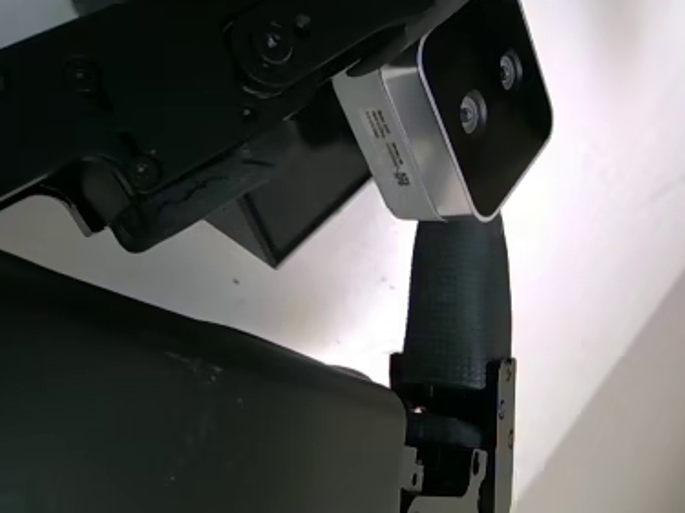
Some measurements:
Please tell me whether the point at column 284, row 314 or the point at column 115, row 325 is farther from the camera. My answer is the point at column 284, row 314.
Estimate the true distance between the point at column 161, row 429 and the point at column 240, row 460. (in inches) Roughly 0.4 inches.
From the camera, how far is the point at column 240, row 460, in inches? Depth: 2.9 inches.
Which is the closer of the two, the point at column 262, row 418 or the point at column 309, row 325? It looks like the point at column 262, row 418 is nearer.
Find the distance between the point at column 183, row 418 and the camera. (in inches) About 2.7 inches from the camera.
